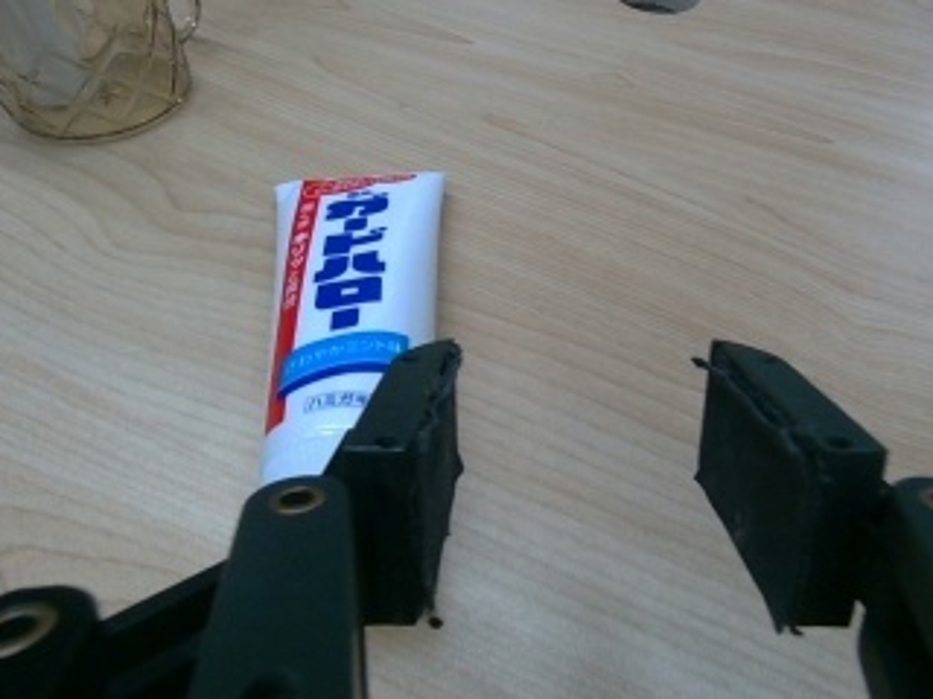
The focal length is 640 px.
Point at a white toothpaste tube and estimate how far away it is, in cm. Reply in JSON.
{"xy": [357, 222], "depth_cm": 19.6}
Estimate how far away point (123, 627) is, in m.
0.06
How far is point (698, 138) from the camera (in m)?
0.27
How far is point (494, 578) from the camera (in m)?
0.16
